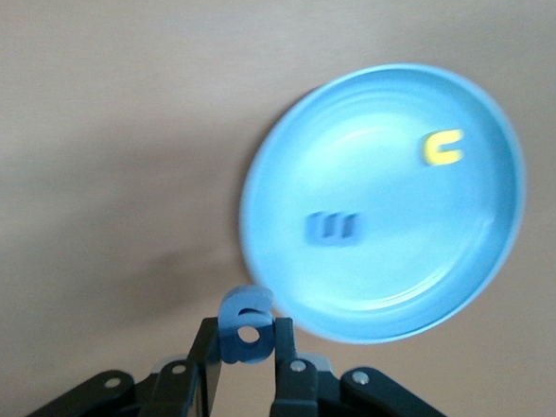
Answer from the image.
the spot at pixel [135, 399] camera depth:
10.9 cm.
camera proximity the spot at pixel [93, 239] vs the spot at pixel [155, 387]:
The spot at pixel [155, 387].
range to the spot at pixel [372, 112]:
24.6 cm.
